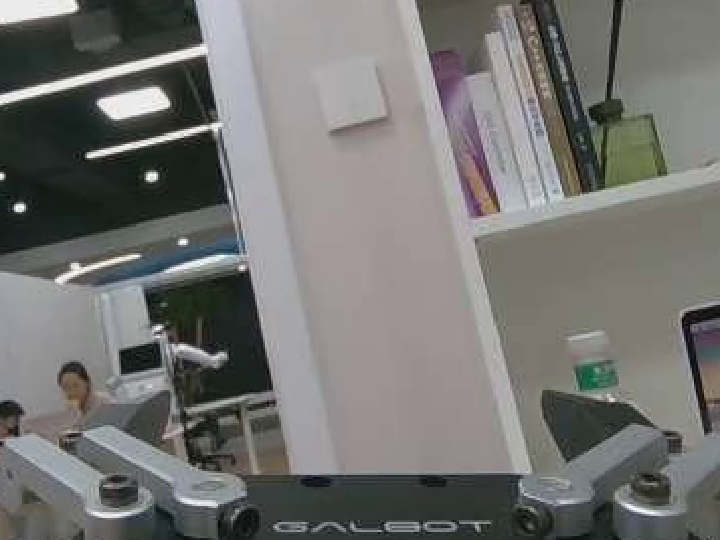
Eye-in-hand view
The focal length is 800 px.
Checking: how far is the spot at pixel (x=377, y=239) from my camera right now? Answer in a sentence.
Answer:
The range from the camera to the spot at pixel (x=377, y=239) is 1081 mm.
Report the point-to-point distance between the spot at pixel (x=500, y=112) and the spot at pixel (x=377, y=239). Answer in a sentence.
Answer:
Going straight from the spot at pixel (x=500, y=112) to the spot at pixel (x=377, y=239) covers 265 mm.
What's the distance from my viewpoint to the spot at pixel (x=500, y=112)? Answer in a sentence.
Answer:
From where the picture was taken, the spot at pixel (x=500, y=112) is about 898 mm away.
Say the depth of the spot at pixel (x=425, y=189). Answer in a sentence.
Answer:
Relative to the camera, the spot at pixel (x=425, y=189) sits at a depth of 1083 mm.
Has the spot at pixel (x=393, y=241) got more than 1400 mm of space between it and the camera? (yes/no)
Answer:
no
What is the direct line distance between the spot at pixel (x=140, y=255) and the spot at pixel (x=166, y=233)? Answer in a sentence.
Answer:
Going straight from the spot at pixel (x=140, y=255) to the spot at pixel (x=166, y=233) covers 282 mm.
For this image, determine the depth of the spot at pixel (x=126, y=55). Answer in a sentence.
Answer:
The spot at pixel (x=126, y=55) sits 5841 mm from the camera.
